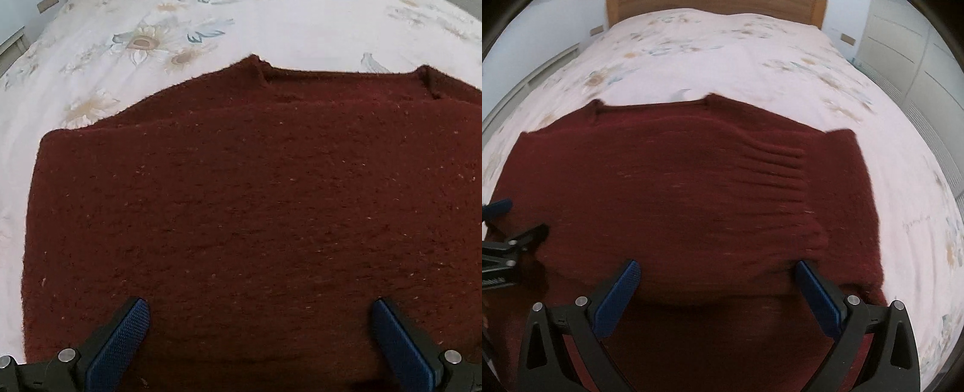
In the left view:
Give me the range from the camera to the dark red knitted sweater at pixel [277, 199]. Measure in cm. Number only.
13.2

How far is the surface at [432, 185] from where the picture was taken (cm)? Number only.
12.7

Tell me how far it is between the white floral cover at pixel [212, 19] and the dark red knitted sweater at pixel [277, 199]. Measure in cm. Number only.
33.3

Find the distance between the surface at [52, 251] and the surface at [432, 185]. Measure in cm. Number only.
23.3

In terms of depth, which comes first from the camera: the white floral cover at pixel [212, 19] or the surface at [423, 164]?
surface at [423, 164]

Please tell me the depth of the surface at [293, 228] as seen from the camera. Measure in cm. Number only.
12.3

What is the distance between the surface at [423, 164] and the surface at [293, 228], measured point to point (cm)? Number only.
9.6

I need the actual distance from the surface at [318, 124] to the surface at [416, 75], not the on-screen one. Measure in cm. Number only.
14.7

